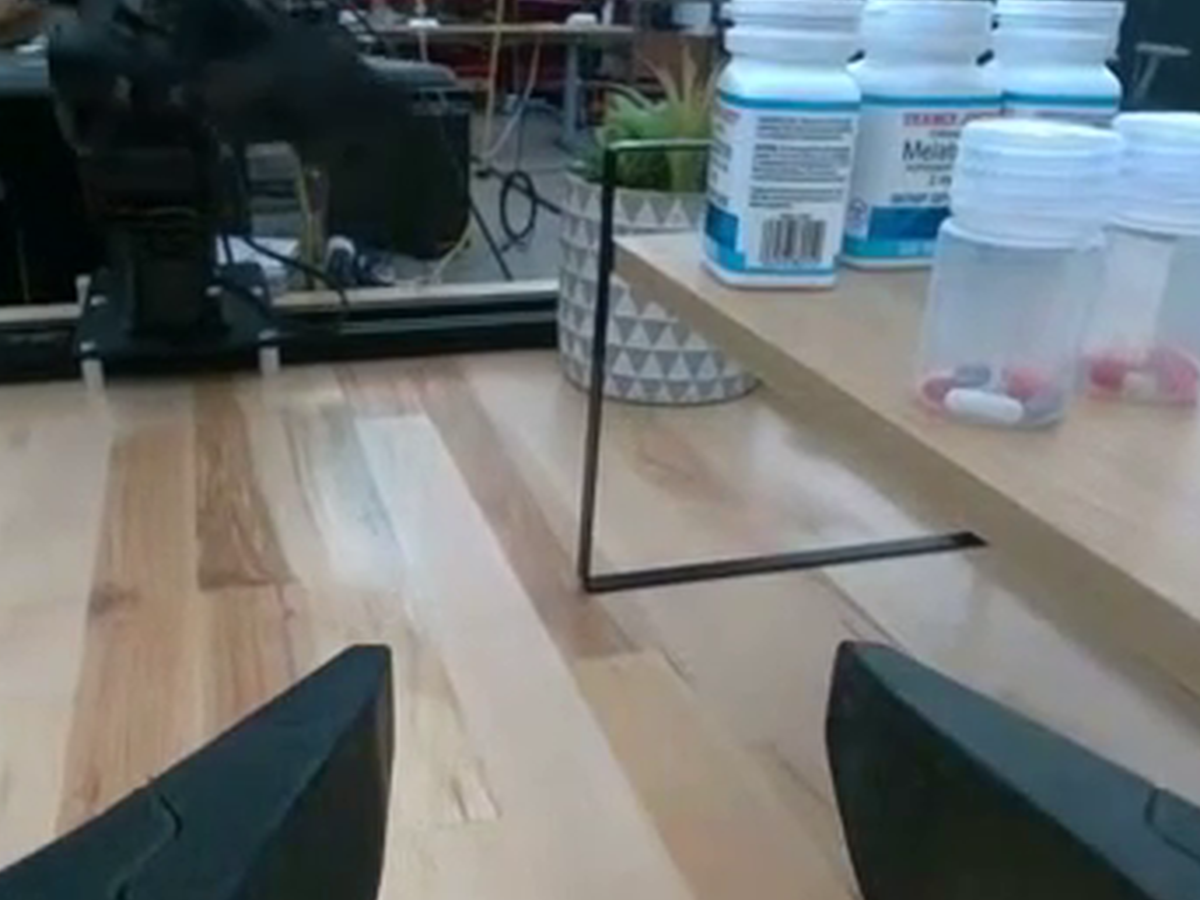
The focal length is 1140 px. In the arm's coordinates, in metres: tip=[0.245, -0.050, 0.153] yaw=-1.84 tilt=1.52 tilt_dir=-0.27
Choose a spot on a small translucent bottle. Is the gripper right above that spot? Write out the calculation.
Small translucent bottle: at (1037, 166)
Where the gripper would land: below the image
Error right in the image ≈ 0.097 m
Error up in the image ≈ 0.148 m
Image right, in the arm's axes = (cos(yaw), sin(yaw)) = (cos(-1.84), sin(-1.84)) = (-0.266, -0.964)
Image up, in the arm's axes = (-sin(yaw), cos(yaw)) = (0.964, -0.266)
Move = error right × image right + error up × image up = 0.097 × (-0.266, -0.964) + 0.148 × (0.964, -0.266) = (0.117, -0.133) m
Goal = tip + move = (0.245, -0.050) + (0.117, -0.133) = (0.362, -0.183) m
Distance to move = √(0.117² + (-0.133)²) = 0.177 m
Lined up (within 0.02 m)? 0.177 ≥ 0.02, so no
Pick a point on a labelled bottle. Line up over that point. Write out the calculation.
Labelled bottle: at (788, 96)
Where the gripper would land: below the image
Error right in the image ≈ 0.071 m
Error up in the image ≈ 0.262 m
Image right, in the arm's axes = (cos(yaw), sin(yaw)) = (cos(-1.84), sin(-1.84)) = (-0.266, -0.964)
Image up, in the arm's axes = (-sin(yaw), cos(yaw)) = (0.964, -0.266)
Move = error right × image right + error up × image up = 0.071 × (-0.266, -0.964) + 0.262 × (0.964, -0.266) = (0.234, -0.138) m
Goal = tip + move = (0.245, -0.050) + (0.234, -0.138) = (0.479, -0.188) m
Distance to move = √(0.234² + (-0.138)²) = 0.272 m
Lined up to begin with (within 0.02 m)? 0.272 ≥ 0.02, so no
